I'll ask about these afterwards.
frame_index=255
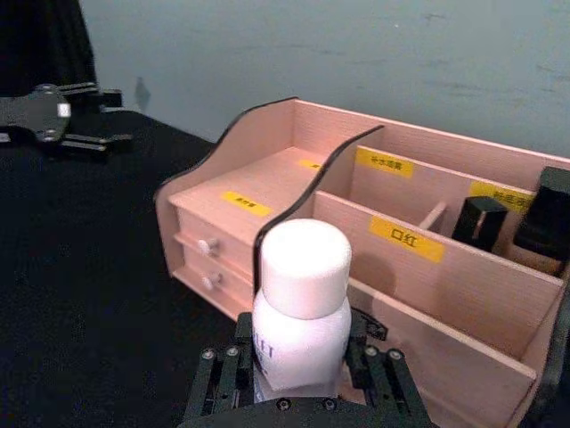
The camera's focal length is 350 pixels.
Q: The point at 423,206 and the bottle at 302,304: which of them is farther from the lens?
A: The point at 423,206
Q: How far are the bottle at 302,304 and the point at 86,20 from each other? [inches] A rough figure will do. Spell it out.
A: Thirty-nine inches
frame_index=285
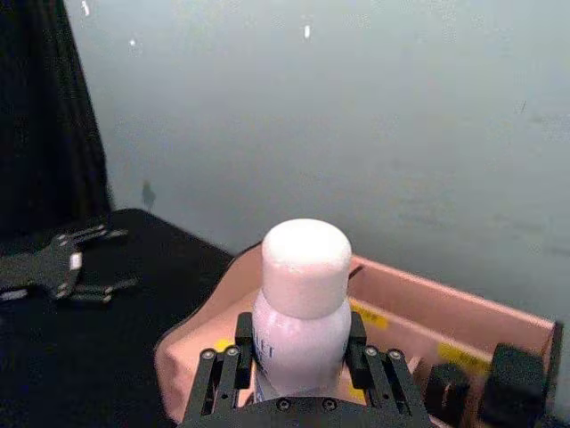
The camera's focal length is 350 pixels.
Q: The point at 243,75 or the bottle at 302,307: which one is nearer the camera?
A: The bottle at 302,307
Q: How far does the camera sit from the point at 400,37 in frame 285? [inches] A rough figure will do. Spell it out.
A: Fourteen inches
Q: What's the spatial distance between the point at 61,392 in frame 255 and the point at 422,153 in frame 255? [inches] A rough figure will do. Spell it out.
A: Thirteen inches
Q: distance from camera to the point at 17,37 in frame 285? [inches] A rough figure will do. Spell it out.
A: Thirty-one inches
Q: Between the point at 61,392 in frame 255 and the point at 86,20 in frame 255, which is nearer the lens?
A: The point at 61,392 in frame 255
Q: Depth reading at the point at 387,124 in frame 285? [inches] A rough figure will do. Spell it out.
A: Fifteen inches
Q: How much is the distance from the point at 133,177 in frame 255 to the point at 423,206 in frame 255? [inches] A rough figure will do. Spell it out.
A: Seventeen inches
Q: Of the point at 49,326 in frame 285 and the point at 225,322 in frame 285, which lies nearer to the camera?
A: The point at 225,322 in frame 285
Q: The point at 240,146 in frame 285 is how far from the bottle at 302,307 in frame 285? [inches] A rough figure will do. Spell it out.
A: Eighteen inches
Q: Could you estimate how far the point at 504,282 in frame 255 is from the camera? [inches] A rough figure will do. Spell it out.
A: Eight inches
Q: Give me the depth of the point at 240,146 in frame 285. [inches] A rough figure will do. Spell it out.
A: Twenty-two inches
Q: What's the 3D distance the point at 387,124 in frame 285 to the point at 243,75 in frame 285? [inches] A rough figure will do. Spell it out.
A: Nine inches
